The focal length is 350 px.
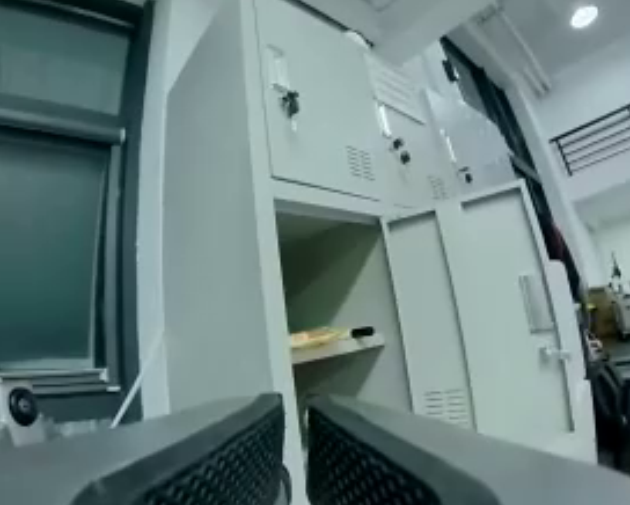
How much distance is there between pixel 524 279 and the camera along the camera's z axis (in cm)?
52.5

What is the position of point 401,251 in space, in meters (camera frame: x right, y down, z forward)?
(0.159, -0.001, 0.632)

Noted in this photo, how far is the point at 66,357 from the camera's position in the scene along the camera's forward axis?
886mm

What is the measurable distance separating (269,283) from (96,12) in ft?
4.824

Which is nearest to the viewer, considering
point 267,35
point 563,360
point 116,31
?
point 563,360

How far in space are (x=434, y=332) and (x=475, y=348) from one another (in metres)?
0.075

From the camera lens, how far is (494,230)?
1.839ft

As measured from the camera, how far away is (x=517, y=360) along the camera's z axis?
1.691ft

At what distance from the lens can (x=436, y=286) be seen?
0.591 m

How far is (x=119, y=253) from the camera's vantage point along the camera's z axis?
909mm

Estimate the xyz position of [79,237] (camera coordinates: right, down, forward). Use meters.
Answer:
(-0.735, -0.035, 0.961)

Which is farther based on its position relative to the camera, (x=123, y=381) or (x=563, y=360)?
(x=123, y=381)

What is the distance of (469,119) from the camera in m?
1.205

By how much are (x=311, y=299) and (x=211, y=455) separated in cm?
73.3

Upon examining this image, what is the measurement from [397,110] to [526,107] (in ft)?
16.466

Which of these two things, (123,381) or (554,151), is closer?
(123,381)

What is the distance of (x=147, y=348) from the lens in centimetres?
82.3

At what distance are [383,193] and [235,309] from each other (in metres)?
0.359

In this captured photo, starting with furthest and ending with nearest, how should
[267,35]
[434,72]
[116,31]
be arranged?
[434,72] → [116,31] → [267,35]

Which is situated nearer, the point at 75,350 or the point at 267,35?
the point at 267,35

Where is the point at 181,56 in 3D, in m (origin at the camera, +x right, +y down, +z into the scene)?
(-0.440, -0.646, 1.000)

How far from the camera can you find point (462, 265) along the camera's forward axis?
0.566 meters

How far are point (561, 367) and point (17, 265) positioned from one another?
1.309m
